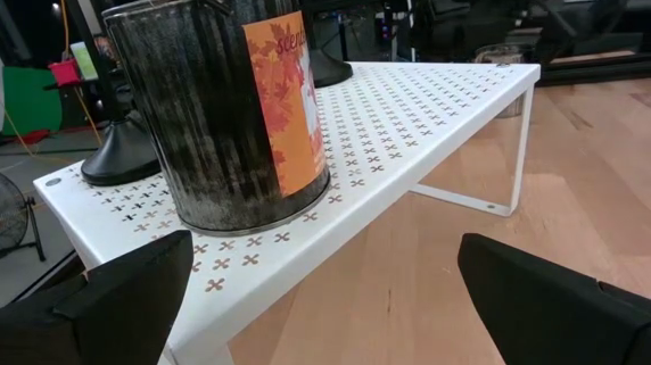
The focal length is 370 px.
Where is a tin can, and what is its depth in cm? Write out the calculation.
Pixel: (216, 65)
Endpoints: (200, 2), (249, 231)
Apparent size = √((249 − 200)² + (231 − 2)²) = 234 px
Actual size ≈ 8.4 cm
Depth = focal length × actual size ÷ apparent size = 370 × 8.4 ÷ 234 = 13.3 cm
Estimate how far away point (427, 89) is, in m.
0.282
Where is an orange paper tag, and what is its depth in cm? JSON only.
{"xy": [275, 35], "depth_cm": 12.5}
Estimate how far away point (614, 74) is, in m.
0.628
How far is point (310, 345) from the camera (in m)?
0.266
